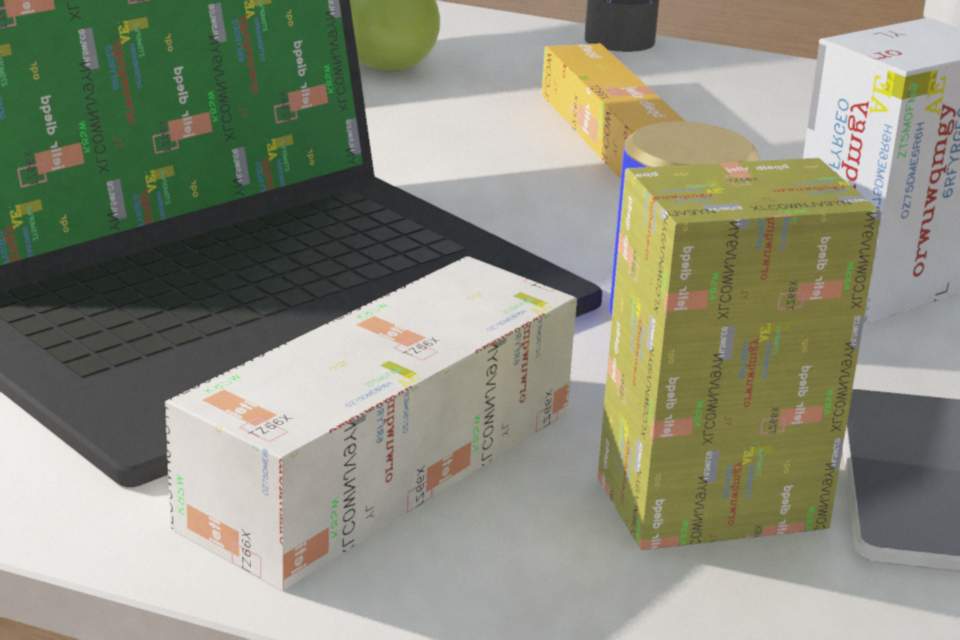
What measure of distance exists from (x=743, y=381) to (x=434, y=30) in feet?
2.15

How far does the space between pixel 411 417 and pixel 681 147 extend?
253 millimetres

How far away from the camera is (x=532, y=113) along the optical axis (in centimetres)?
130.4

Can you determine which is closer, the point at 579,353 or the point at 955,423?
the point at 955,423

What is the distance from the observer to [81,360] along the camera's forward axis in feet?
2.96

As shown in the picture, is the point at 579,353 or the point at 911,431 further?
the point at 579,353

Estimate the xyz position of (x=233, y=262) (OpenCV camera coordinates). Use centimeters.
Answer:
(-14.4, -3.4, 101.8)

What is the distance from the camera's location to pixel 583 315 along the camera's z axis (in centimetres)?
100.7

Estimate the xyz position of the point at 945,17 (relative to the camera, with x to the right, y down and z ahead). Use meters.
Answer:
(0.339, -0.220, 1.270)

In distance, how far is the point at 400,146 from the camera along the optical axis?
1231mm

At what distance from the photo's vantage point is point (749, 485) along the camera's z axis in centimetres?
79.4

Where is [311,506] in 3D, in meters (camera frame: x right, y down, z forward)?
(-0.073, 0.080, 0.751)

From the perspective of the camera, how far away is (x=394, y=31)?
1.33m

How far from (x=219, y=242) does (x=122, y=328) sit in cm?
12.3

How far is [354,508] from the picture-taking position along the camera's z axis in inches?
30.61

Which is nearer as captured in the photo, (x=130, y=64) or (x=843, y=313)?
(x=843, y=313)

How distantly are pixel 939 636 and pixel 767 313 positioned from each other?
0.16 meters

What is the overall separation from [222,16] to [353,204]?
0.14m

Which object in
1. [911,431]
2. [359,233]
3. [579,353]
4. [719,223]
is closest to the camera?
[719,223]

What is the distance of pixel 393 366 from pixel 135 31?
0.33 meters

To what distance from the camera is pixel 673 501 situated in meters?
0.79

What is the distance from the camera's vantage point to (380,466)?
78.3 cm

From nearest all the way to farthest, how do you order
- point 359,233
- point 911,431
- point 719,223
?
point 719,223, point 911,431, point 359,233
